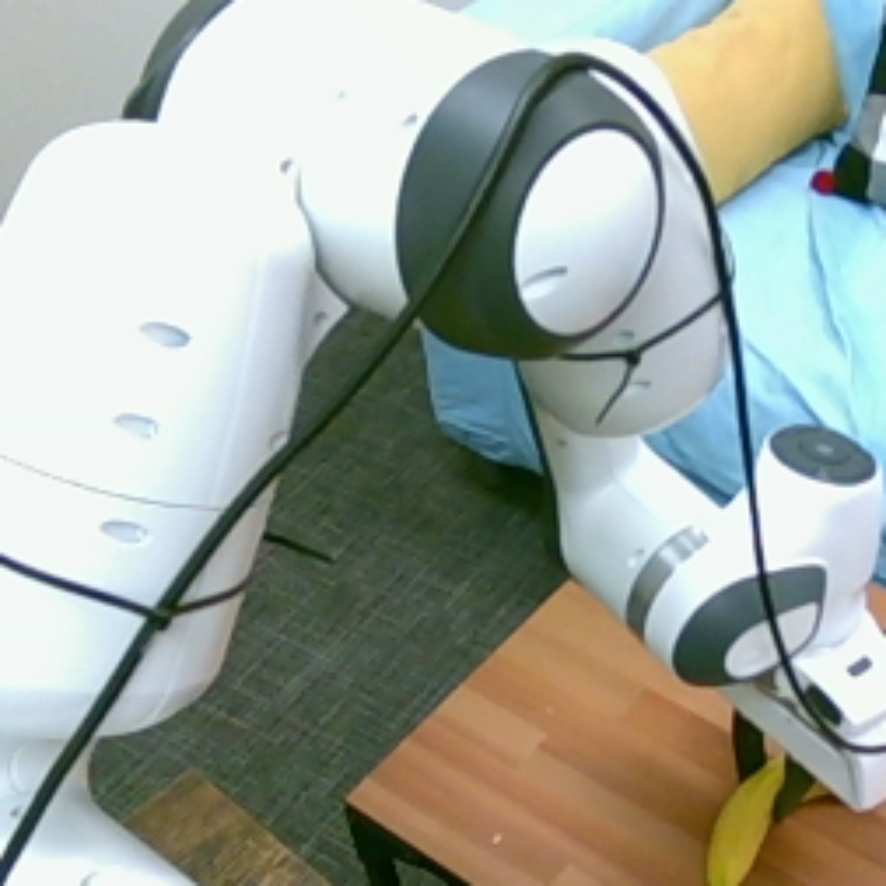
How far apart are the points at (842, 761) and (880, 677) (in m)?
0.074
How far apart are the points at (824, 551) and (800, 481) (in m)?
0.046
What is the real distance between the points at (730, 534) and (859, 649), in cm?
15.5
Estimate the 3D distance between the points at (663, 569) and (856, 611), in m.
0.155
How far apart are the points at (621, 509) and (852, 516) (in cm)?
14.2
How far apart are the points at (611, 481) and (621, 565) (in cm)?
5.2
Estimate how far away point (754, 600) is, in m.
0.827
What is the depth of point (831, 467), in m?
0.855
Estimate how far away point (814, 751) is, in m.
0.999
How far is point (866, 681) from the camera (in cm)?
93.7
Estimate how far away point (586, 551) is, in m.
0.881
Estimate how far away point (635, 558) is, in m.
0.861
